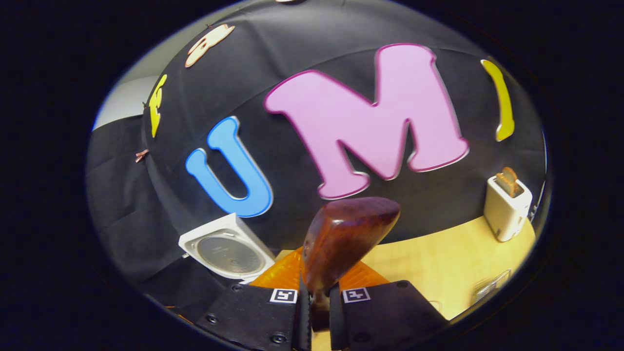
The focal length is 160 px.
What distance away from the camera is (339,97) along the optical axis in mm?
226

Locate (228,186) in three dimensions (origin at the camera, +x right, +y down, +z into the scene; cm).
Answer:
(-24.4, 2.3, 41.1)

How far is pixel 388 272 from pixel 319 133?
0.49m

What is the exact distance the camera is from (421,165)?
0.26 metres

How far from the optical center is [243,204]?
42.9 centimetres

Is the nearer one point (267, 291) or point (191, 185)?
point (267, 291)

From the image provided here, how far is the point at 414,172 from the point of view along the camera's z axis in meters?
0.27

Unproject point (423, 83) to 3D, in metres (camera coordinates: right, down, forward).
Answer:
(0.192, -0.191, 0.168)

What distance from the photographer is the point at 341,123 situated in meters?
0.25

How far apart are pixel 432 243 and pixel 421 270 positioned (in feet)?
0.41

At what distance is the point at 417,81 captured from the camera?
17.2 cm

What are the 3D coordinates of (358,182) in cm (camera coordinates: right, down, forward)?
(9.2, 0.5, 31.1)

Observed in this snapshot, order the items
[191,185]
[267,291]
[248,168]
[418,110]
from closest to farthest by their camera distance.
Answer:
[267,291] → [418,110] → [248,168] → [191,185]

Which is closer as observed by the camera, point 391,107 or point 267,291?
point 267,291

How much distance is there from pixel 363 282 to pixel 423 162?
28.0 cm

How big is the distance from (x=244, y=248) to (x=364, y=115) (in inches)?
16.36

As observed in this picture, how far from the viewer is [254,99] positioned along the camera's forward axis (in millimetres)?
260

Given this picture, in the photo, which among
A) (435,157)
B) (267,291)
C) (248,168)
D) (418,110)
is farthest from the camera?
(248,168)

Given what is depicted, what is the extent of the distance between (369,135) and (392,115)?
59mm

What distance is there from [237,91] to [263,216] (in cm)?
39.4

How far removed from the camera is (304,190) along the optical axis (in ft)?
1.17

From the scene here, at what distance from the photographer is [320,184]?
33.7cm

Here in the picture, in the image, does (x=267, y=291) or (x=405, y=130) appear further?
(x=405, y=130)
